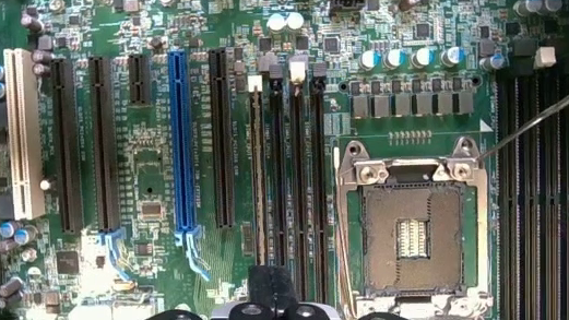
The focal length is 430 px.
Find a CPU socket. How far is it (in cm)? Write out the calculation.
Location: (415, 229)
Endpoints: (341, 231), (487, 225)
Size in pixels = sqrt((487 - 341)^2 + (231 - 225)^2) = 146 px
Real size: about 7.4 cm
Depth = focal length * real size / size in pixels = 430 * 7.4 / 146 = 21.8 cm
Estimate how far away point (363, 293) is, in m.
0.220
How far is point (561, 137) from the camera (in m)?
0.212
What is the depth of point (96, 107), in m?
0.215
